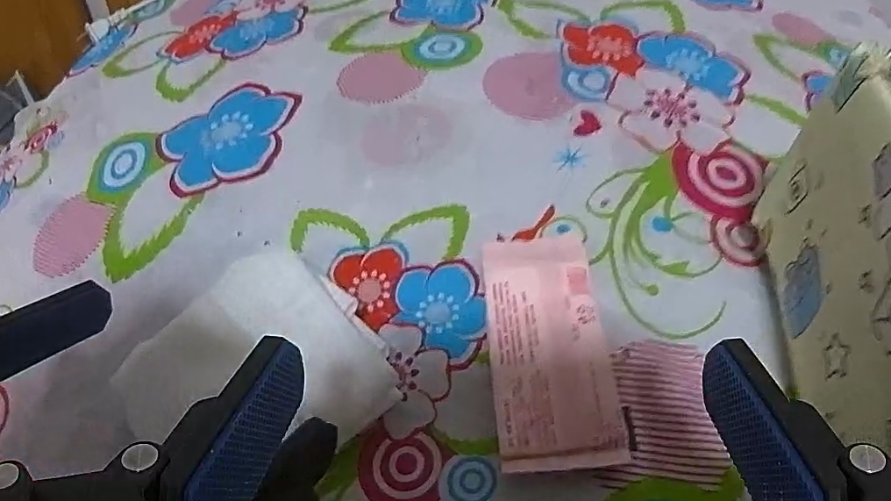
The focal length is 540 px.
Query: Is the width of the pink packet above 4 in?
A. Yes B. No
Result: B.
